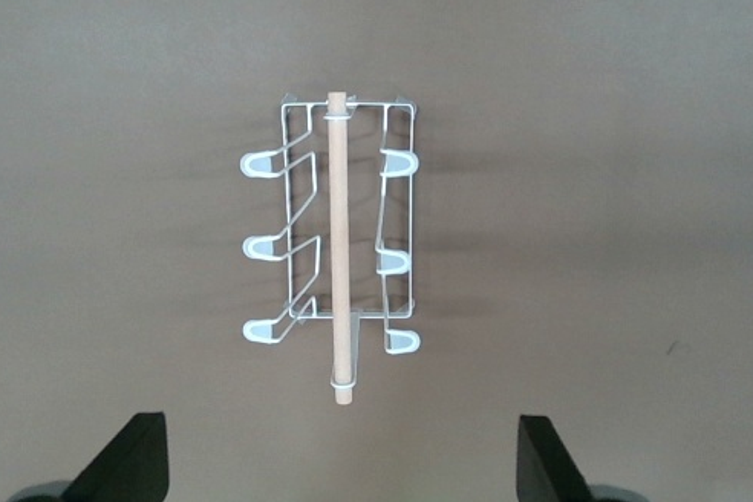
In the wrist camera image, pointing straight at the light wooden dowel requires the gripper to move up.
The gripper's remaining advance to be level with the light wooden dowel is 27.6 centimetres.
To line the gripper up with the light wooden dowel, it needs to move 2.2 centimetres left.
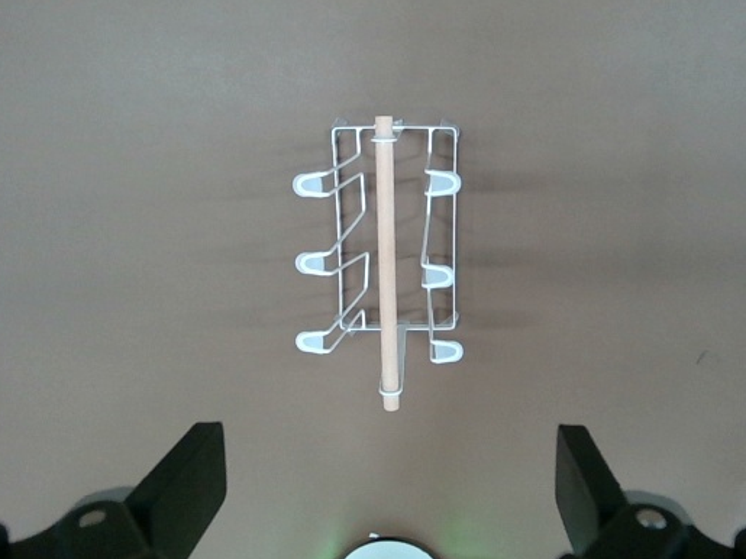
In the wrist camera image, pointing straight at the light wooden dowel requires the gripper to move up.
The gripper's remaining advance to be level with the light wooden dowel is 27.7 centimetres.
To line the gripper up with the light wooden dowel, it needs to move 2.2 centimetres left.
